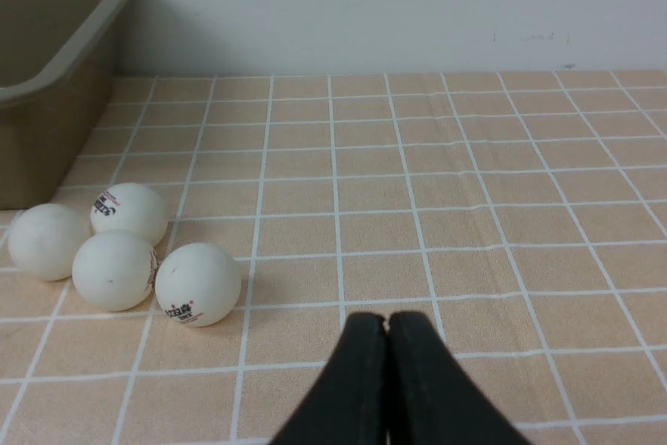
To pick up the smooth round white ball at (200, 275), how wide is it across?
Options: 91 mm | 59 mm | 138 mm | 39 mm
39 mm
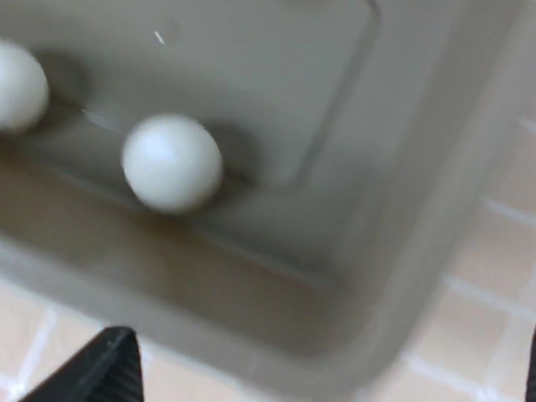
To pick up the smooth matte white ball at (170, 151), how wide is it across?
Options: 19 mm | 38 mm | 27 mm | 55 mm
38 mm
